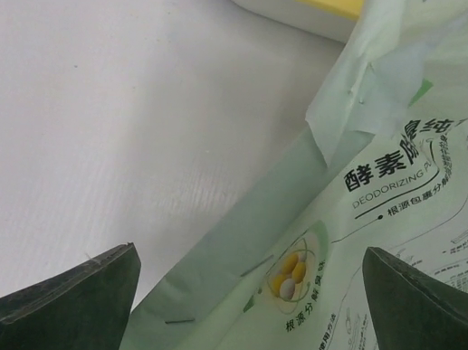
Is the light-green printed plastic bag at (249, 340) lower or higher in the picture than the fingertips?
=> lower
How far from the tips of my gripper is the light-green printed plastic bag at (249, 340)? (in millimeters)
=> around 33 mm
